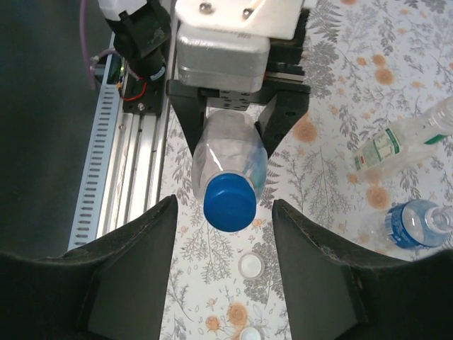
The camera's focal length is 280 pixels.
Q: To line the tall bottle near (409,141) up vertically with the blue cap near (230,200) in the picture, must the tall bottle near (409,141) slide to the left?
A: Yes
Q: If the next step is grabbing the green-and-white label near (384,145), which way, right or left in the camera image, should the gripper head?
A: Right
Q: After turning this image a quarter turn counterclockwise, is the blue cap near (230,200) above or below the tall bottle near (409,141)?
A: Below
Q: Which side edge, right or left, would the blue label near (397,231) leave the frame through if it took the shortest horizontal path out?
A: Right
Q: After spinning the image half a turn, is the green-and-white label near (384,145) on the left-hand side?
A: Yes
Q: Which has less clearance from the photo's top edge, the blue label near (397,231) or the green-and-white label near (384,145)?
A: The green-and-white label
